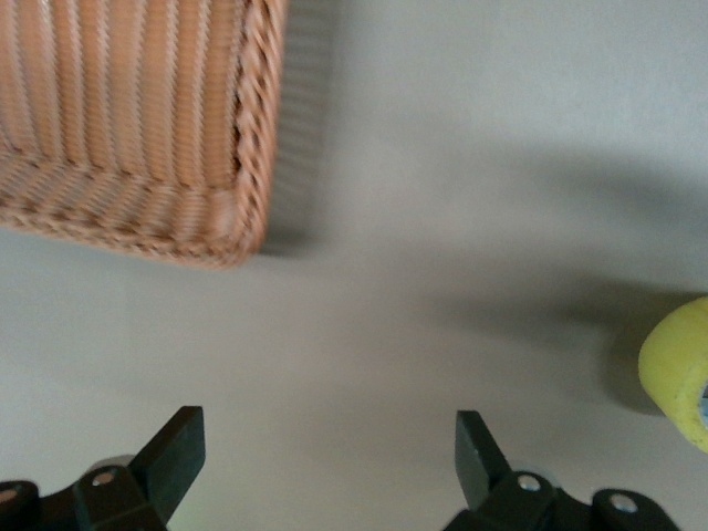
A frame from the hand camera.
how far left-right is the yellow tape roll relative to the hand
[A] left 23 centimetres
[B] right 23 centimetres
B
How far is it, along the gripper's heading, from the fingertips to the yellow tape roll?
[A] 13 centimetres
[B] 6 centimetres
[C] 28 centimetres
A
